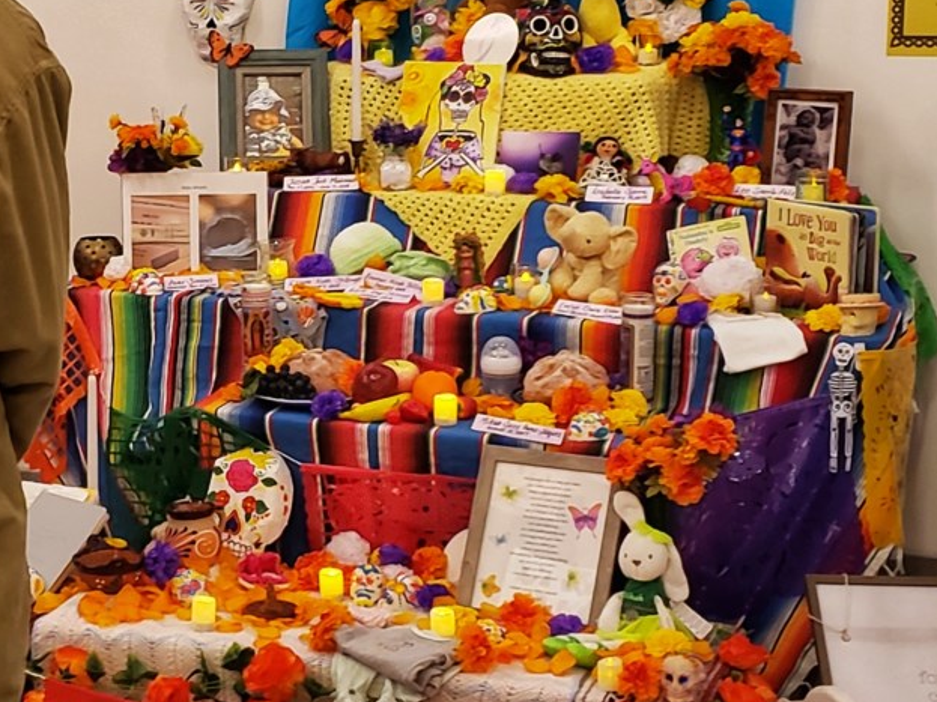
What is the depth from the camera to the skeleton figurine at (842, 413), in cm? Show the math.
Edge pixels: (844, 337), (833, 468)
Physical size parallel to the image plane ~ 22.1 cm
Size in pixels = sqrt((844 - 833)**2 + (468 - 337)**2) = 131 px
Focal length ~ 1890 px
Depth = focal length * physical size / size in pixels = 1890 * 22.1 / 131 = 318.8 cm
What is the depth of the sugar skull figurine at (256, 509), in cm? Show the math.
Edge pixels: (245, 448), (245, 555)
Physical size parallel to the image plane ~ 18.0 cm
Size in pixels = 555 - 448 = 107 px
Depth = focal length * physical size / size in pixels = 1890 * 18.0 / 107 = 317.9 cm
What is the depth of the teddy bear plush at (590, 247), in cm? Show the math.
Edge pixels: (590, 210), (590, 302)
Physical size parallel to the image plane ~ 17.1 cm
Size in pixels = 302 - 210 = 92 px
Depth = focal length * physical size / size in pixels = 1890 * 17.1 / 92 = 351.3 cm
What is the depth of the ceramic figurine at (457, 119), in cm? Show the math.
Edge pixels: (469, 66), (452, 190)
Physical size parallel to the image plane ~ 25.7 cm
Size in pixels = sqrt((469 - 452)**2 + (190 - 66)**2) = 125 px
Depth = focal length * physical size / size in pixels = 1890 * 25.7 / 125 = 388.6 cm
